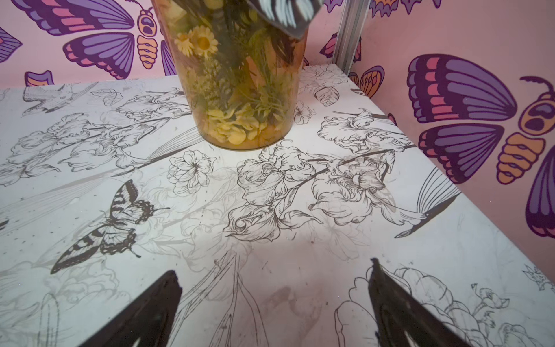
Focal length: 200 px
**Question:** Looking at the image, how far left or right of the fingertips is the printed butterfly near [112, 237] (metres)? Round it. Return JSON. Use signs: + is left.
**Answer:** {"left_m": 0.15}

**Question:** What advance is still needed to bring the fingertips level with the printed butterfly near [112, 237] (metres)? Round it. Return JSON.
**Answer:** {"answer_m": 0.07}

